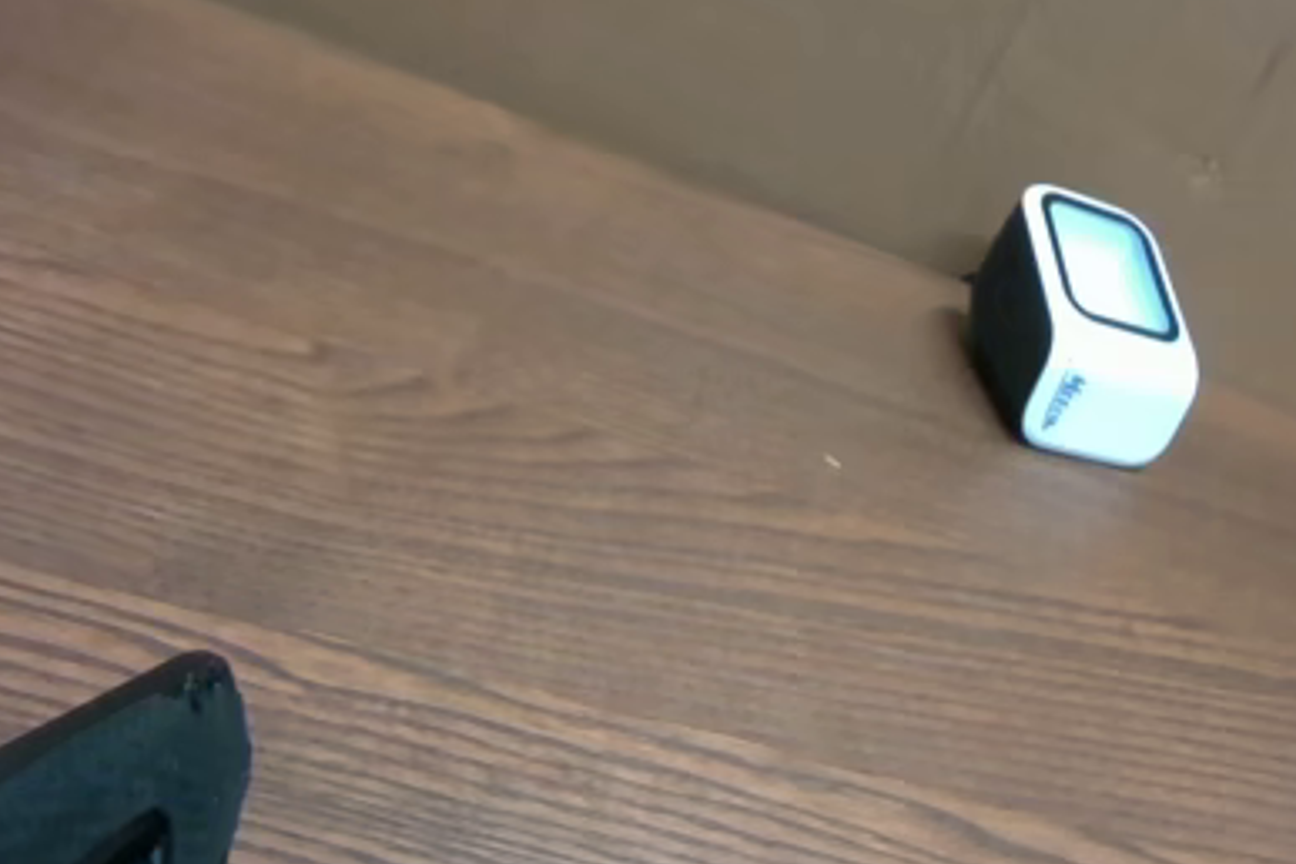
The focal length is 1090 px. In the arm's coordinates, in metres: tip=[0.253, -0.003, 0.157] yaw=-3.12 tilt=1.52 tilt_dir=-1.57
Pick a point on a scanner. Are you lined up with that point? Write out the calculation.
Scanner: at (1096, 326)
Spot straight below the gripper: below the picture
Gap right in the picture ≈ 0.198 m
Gap up in the picture ≈ 0.384 m
Picture right, in the arm's axes = (cos(yaw), sin(yaw)) = (cos(-3.12), sin(-3.12)) = (-1.000, -0.022)
Picture up, in the arm's axes = (-sin(yaw), cos(yaw)) = (0.022, -1.000)
Move = gap right · picture right + gap up · picture up = 0.198 · (-1.000, -0.022) + 0.384 · (0.022, -1.000) = (-0.190, -0.388) m
Target = tip + move = (0.253, -0.003) + (-0.190, -0.388) = (0.063, -0.391) m
Length of the move = √((-0.190)² + (-0.388)²) = 0.432 m
Lined up (within 0.02 m)? 0.432 ≥ 0.02, so no
